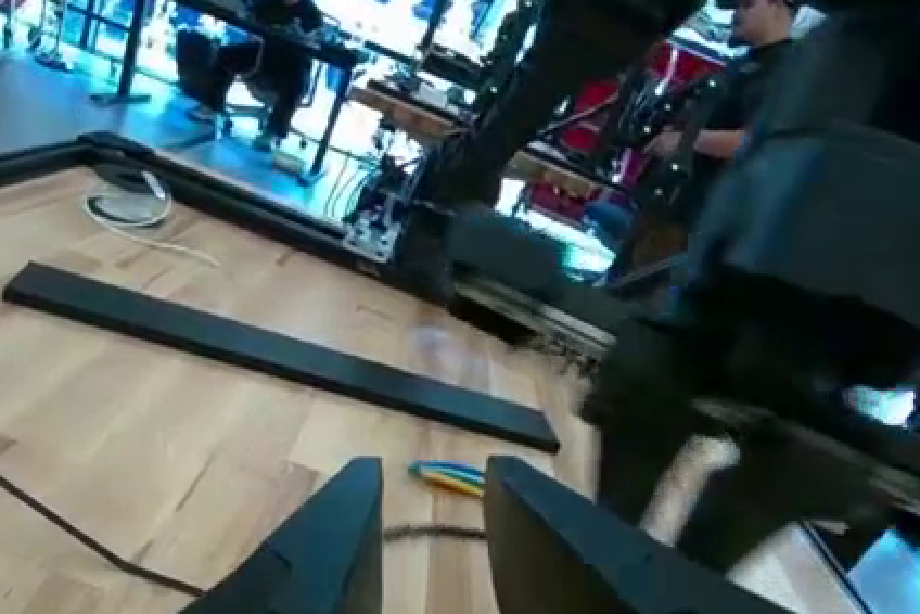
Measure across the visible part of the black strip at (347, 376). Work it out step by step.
Real size: about 39.0 cm
Edge pixels: (14, 279), (553, 436)
Apparent size = sqrt((553 - 14)^2 + (436 - 279)^2) = 561 px
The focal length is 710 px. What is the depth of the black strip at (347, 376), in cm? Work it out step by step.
Depth = focal length * real size / apparent size = 710 * 39.0 / 561 = 49.4 cm
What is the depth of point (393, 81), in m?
2.061
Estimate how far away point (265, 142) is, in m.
3.702
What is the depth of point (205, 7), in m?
3.542
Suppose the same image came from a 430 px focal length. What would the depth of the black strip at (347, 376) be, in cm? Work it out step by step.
Depth = focal length * real size / apparent size = 430 * 39.0 / 561 = 29.9 cm
